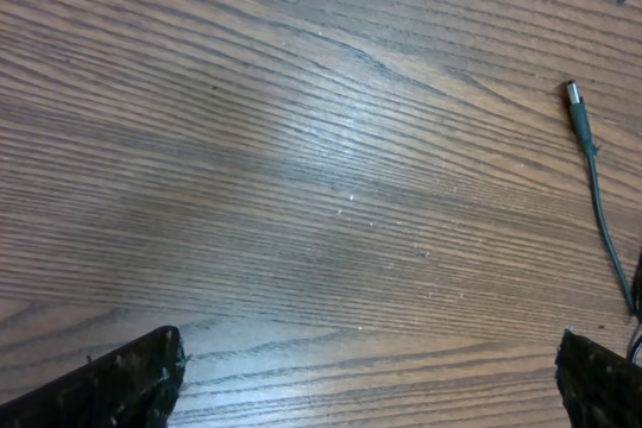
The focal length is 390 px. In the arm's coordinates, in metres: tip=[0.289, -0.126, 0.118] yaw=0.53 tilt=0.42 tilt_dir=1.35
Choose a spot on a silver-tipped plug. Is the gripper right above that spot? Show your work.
Silver-tipped plug: pixel (574, 99)
Spot straight below the gripper: (308, 241)
Gap right in the picture ≈ 0.167 m
Gap up in the picture ≈ 0.084 m
Picture right, in the arm's axes = (cos(yaw), sin(yaw)) = (cos(0.53), sin(0.53)) = (0.863, 0.506)
Picture up, in the arm's axes = (-sin(yaw), cos(yaw)) = (-0.506, 0.863)
Move = gap right * picture right + gap up * picture up = 0.167 * (0.863, 0.506) + 0.084 * (-0.506, 0.863) = (0.102, 0.157) m
Target = tip + move = (0.289, -0.126) + (0.102, 0.157) = (0.391, 0.031) m
Distance to move = sqrt(0.102^2 + 0.157^2) = 0.187 m
Lined up (within 0.02 m)? 0.187 >= 0.02, so no
